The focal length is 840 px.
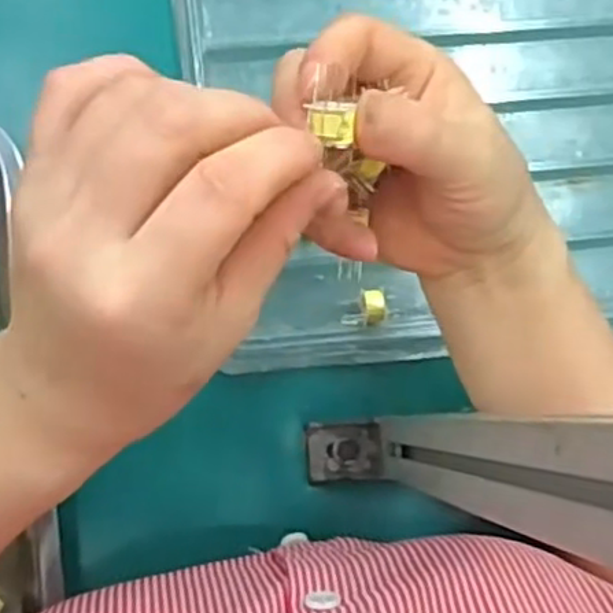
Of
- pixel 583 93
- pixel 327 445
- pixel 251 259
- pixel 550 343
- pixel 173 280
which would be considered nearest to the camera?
pixel 173 280

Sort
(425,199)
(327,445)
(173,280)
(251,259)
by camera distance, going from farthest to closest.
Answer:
(327,445)
(425,199)
(251,259)
(173,280)

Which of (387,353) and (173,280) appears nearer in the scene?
(173,280)

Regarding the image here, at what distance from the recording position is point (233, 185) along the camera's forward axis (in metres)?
0.204

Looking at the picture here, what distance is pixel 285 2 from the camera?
447 mm

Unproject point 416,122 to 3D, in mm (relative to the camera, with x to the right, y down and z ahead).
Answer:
(32, -53, 247)

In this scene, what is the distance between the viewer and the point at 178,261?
20.3cm

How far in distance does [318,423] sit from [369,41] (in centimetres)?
20.4

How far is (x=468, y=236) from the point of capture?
0.292m

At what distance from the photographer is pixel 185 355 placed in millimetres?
225

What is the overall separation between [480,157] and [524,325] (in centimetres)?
7.7

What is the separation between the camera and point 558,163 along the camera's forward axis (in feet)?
1.479

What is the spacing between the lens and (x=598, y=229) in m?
0.448

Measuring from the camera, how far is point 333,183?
23.9 centimetres

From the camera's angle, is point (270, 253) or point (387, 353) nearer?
point (270, 253)

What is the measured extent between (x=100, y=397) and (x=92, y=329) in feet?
0.092

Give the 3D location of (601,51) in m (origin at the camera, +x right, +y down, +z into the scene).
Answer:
(0.164, -0.141, 0.469)

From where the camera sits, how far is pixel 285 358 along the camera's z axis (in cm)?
40.3

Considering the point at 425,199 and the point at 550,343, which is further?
the point at 550,343

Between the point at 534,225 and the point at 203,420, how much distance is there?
0.191 metres

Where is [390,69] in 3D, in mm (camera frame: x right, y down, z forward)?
(28, -77, 278)

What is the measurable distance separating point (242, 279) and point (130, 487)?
206 millimetres

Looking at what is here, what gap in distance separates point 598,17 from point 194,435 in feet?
1.042
